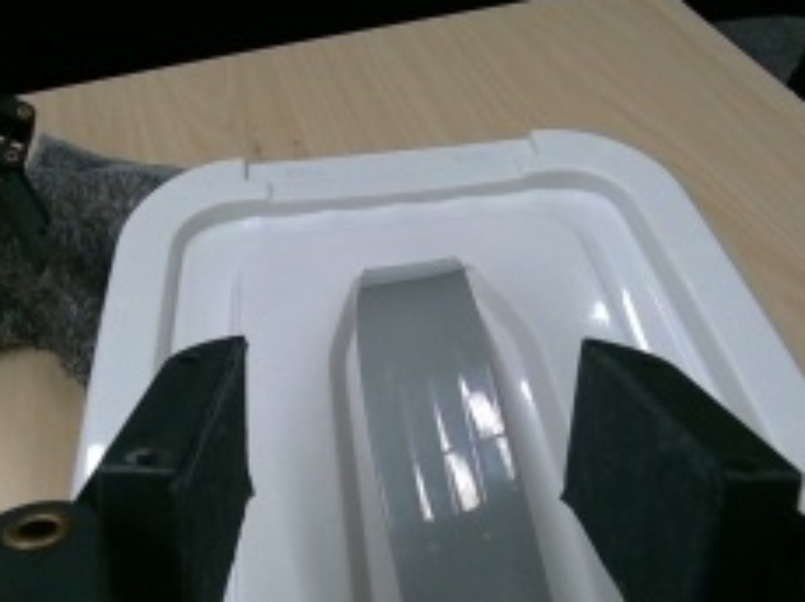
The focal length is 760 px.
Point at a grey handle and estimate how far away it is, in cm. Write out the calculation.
Position in the image: (453, 498)
Edge pixels: (391, 536), (528, 507)
Apparent size = √((528 − 391)² + (536 − 507)²) = 140 px
Physical size ≈ 2.5 cm
Depth = focal length × physical size / apparent size = 760 × 2.5 / 140 = 13.6 cm
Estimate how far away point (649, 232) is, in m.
0.22
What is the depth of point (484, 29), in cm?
54.9
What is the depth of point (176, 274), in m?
0.22
